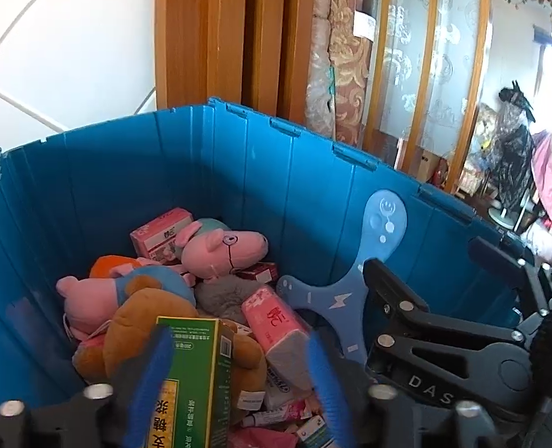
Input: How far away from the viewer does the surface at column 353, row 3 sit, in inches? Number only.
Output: 32.1
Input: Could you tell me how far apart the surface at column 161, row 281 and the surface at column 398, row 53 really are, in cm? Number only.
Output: 122.1
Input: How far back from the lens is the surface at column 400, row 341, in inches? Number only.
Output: 4.5
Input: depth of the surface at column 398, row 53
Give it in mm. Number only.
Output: 1052
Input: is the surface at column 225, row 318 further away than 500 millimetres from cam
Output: No.
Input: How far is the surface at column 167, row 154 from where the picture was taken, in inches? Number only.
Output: 19.6
